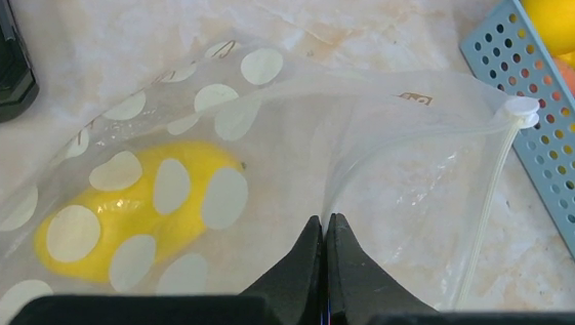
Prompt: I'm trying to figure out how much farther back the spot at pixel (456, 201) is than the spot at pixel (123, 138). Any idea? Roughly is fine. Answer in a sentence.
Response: The distance from the camera to the spot at pixel (456, 201) exceeds that to the spot at pixel (123, 138) by 68 millimeters.

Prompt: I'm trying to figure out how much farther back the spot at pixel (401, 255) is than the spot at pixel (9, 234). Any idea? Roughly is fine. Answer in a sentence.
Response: The distance from the camera to the spot at pixel (401, 255) exceeds that to the spot at pixel (9, 234) by 71 millimeters.

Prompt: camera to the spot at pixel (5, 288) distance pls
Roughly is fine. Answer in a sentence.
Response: The camera's distance to the spot at pixel (5, 288) comes out to 270 millimeters.

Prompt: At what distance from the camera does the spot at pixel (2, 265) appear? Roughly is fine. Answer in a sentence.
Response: In camera coordinates, the spot at pixel (2, 265) has a depth of 271 millimeters.

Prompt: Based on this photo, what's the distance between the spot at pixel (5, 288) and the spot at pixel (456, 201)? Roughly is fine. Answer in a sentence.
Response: Measured in 3D, the distance from the spot at pixel (5, 288) to the spot at pixel (456, 201) is 329 millimeters.

